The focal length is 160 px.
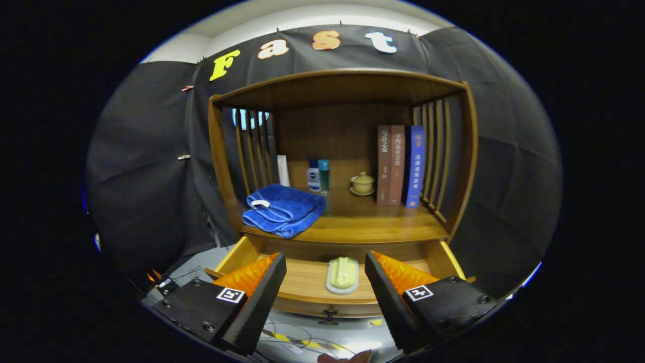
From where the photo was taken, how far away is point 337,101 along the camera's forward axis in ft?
1.489

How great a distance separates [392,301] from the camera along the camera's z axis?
0.065 m

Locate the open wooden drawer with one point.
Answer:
(307, 280)

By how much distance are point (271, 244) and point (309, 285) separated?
19.6 cm

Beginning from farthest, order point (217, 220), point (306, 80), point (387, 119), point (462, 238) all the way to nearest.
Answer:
point (217, 220)
point (462, 238)
point (387, 119)
point (306, 80)

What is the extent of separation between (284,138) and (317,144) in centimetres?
13.5

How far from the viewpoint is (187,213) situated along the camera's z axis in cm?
97.1

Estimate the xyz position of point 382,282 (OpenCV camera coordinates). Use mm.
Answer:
(37, 73, 90)

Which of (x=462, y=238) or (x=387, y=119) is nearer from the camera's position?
(x=387, y=119)

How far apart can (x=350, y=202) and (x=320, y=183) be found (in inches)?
5.49

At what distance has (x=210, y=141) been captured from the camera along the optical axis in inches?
11.02

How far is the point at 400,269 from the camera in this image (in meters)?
0.098

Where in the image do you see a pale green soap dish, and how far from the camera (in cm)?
(342, 274), 30.8 cm

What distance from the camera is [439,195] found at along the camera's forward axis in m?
0.356

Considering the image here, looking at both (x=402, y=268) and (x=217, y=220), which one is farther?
(x=217, y=220)

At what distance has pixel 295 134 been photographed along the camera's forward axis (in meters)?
0.587

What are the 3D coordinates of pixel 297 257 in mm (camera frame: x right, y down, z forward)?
(-79, 214, 406)

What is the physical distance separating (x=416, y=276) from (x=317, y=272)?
12.86 inches

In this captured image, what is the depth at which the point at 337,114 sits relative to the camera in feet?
1.767
